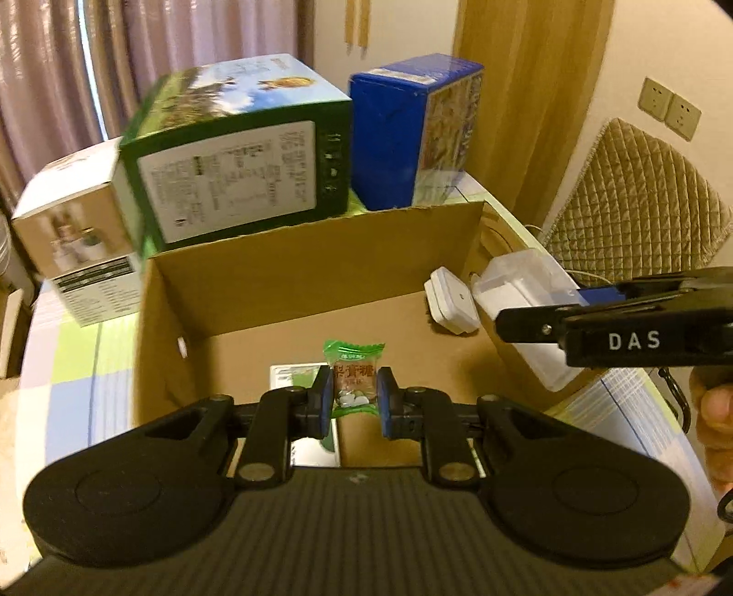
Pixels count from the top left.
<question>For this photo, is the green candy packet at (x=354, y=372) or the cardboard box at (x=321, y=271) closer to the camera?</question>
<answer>the green candy packet</answer>
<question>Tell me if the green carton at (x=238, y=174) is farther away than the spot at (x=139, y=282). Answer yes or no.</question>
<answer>no</answer>
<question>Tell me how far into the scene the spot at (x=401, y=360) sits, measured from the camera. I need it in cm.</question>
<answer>35.6 cm</answer>
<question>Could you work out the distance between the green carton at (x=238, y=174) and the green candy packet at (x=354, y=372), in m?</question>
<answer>0.210 m</answer>
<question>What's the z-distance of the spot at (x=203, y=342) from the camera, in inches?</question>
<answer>13.7 in</answer>
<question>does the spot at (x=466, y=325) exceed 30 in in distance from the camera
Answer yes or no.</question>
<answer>no</answer>
